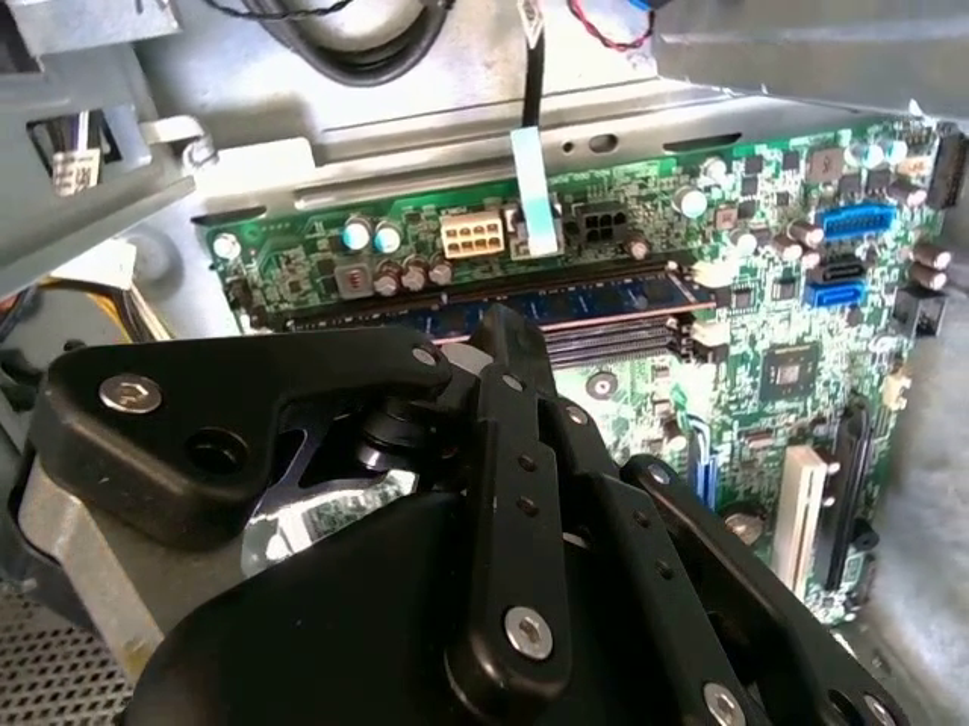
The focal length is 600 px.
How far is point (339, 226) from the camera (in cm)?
19.2
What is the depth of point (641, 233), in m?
0.197
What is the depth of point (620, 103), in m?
0.192
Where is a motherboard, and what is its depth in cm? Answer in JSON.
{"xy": [712, 328], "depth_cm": 19.7}
